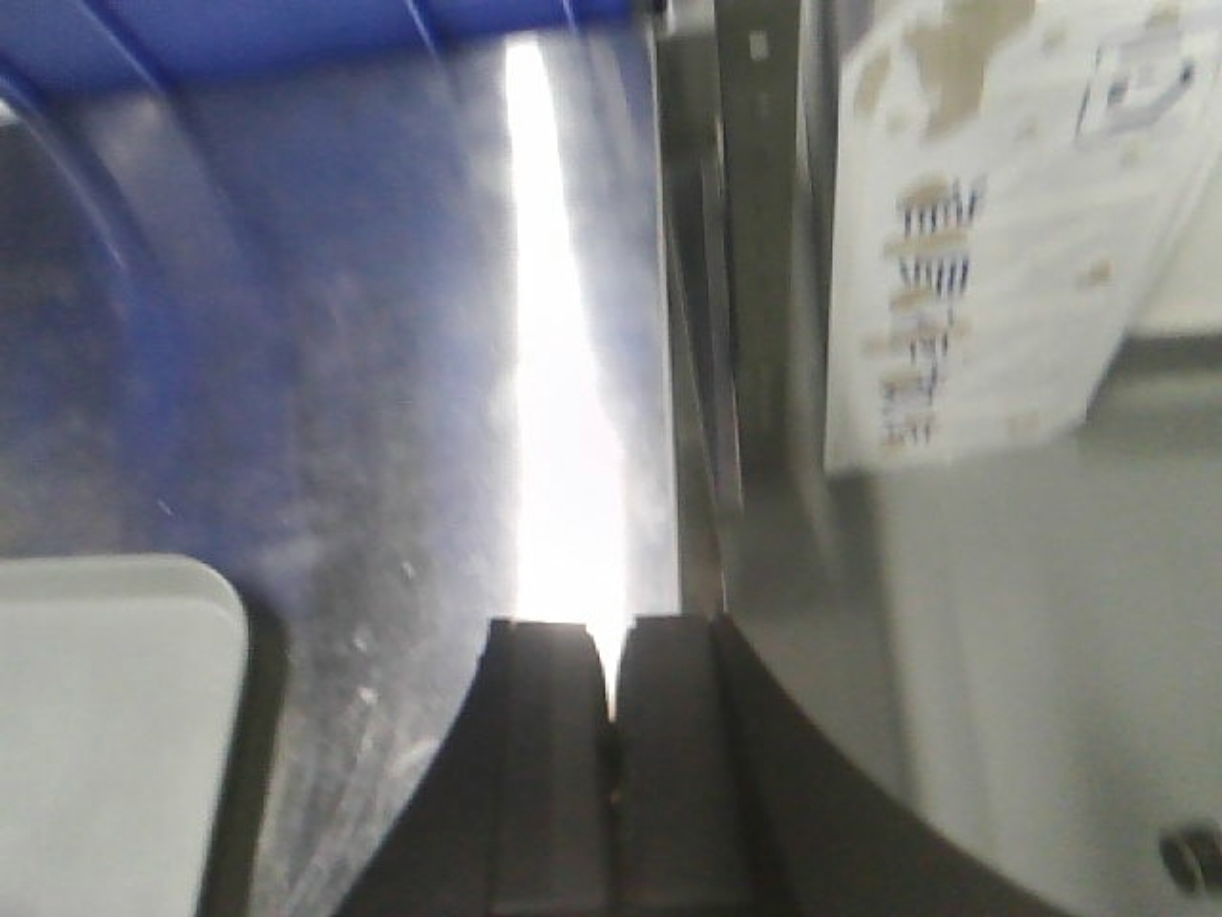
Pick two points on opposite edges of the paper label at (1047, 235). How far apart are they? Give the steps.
True size ≈ 29.9 cm
Edges: (833, 235), (1169, 235)
Size in the image = 1169 − 833 = 336 px
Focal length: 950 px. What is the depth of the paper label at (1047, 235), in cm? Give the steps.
Distance from the camera = focal length × true size / size in the image = 950 × 29.9 / 336 = 84.5 cm
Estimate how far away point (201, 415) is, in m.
0.340
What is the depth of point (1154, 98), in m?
0.699
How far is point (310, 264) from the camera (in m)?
0.366
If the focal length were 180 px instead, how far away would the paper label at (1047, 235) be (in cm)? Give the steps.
Distance from the camera = focal length × true size / size in the image = 180 × 29.9 / 336 = 16.0 cm
